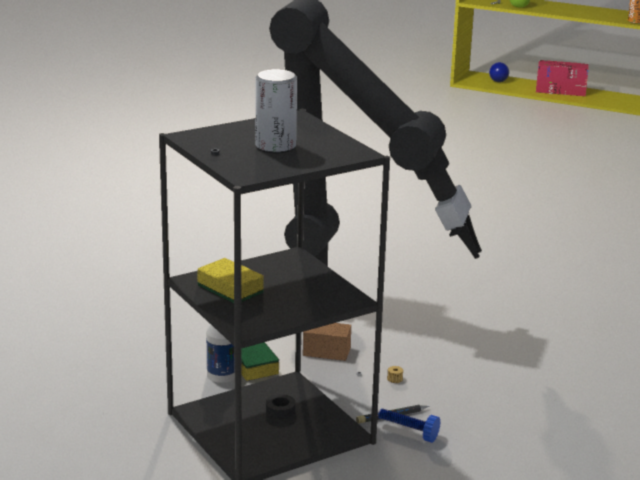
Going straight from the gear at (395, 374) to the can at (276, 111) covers 2 ft.
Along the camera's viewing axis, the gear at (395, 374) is 8 ft out.
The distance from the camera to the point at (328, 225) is 9 ft.
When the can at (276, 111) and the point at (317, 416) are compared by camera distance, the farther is the point at (317, 416).
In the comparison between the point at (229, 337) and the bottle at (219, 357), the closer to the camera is the point at (229, 337).
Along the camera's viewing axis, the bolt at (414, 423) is 7 ft out.
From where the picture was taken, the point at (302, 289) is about 7 ft away.
